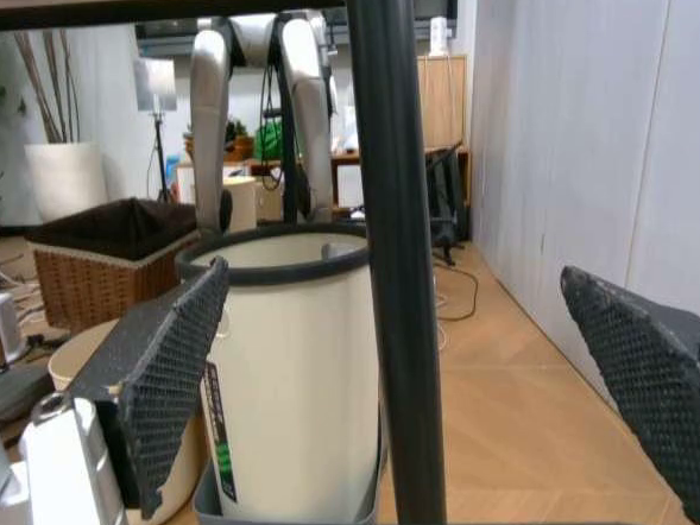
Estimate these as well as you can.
[request] camera to the counter leg near column 399, row 253 distance pls
(A) 561 mm (B) 2295 mm (C) 277 mm (D) 1134 mm
[reply] (C)
[request] camera to the spot at pixel column 29, row 134 distance pls
(A) 1271 mm (B) 595 mm (C) 279 mm (D) 2715 mm
[reply] (D)
[request] camera to the spot at pixel column 140, row 116 distance pls
(A) 2646 mm (B) 4475 mm
[reply] (A)
